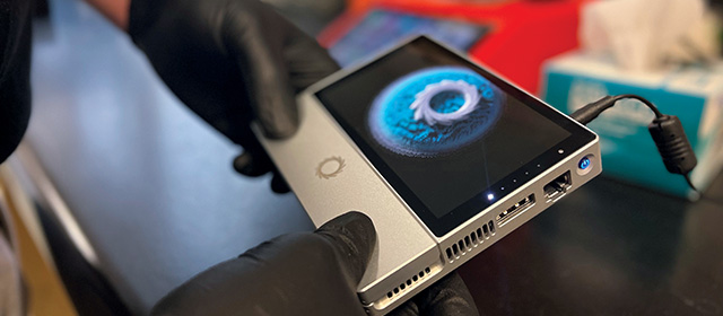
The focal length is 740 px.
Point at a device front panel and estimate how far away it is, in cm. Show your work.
Location: (447, 130)
Edge pixels: (319, 91), (558, 161)
Span in the image = √((558 − 319)² + (161 − 91)²) = 249 px
Real span ≈ 11.0 cm
Depth = focal length × real span / span in the image = 740 × 11.0 / 249 = 32.7 cm
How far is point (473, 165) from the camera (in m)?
0.31
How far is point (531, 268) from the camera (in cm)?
34.7
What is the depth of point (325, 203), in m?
0.33
